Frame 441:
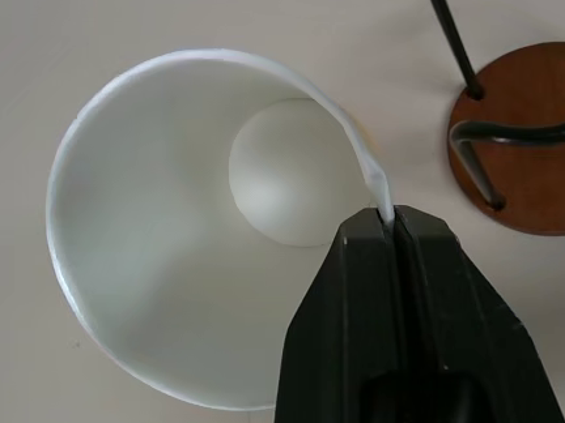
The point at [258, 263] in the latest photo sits 0.16 m from the camera.
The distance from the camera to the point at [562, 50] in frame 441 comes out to 0.25 m.
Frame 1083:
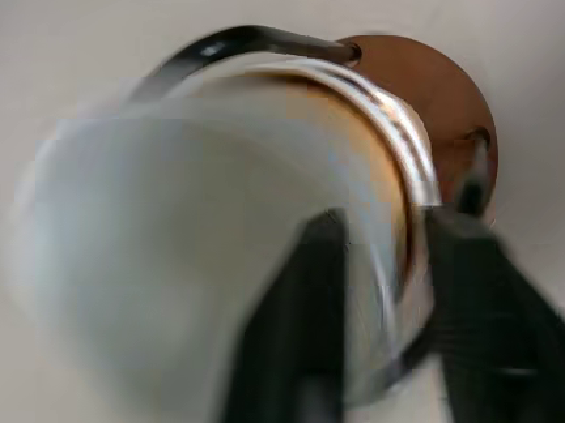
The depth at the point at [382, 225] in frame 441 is 0.09 m.
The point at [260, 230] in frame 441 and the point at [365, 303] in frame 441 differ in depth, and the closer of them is the point at [365, 303] in frame 441.
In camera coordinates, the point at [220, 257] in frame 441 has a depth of 0.16 m.
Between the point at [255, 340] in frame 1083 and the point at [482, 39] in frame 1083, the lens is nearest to the point at [255, 340] in frame 1083.
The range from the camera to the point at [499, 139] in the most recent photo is 0.21 m.
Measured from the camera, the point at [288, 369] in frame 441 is 0.06 m away.
